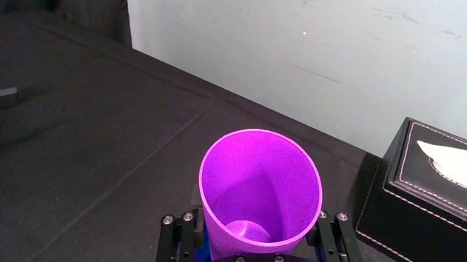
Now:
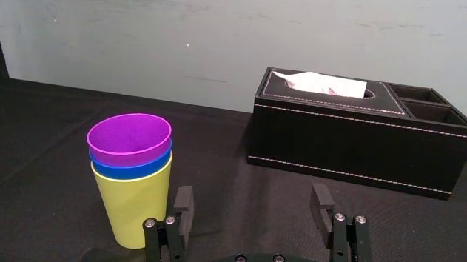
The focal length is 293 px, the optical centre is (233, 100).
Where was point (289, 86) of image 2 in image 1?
[434, 166]
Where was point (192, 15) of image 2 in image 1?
[318, 1]
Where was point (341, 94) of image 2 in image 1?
out of view
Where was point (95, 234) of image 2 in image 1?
out of view
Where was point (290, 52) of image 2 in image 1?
[430, 69]
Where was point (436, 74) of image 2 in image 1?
out of view
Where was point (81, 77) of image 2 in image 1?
[191, 41]
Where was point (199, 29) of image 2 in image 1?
[322, 19]
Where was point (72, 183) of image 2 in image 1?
[172, 210]
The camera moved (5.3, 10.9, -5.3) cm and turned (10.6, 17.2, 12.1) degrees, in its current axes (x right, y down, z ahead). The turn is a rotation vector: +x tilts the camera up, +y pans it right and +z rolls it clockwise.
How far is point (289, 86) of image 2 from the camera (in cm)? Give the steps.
In image 1: (434, 166)
Lens distortion: small
Without the rotation = (434, 166) rotated by (-10.6, -17.2, -12.1) degrees = (343, 180)
Parallax in y = 180 - 86 = 94 px
Pixels from centre = 180 - 100 = 80 px
Depth = (focal length * move down - pixels from centre * move ahead) / parallax = (293 * 10.9 - 80 * (-5.3)) / 94 = (3193.7 - (-424)) / 94 = 3617.7 / 94 = 38.5 cm
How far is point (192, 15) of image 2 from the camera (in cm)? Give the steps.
In image 1: (318, 1)
Lens distortion: small
Without the rotation = (318, 1) rotated by (-10.6, -17.2, -12.1) degrees = (211, 55)
Parallax in y = 55 - 15 = 40 px
Pixels from centre = 55 - 100 = -45 px
Depth = (focal length * move down - pixels from centre * move ahead) / parallax = (293 * 10.9 - (-45) * (-5.3)) / 40 = (3193.7 - 238.5) / 40 = 2955.2 / 40 = 73.9 cm
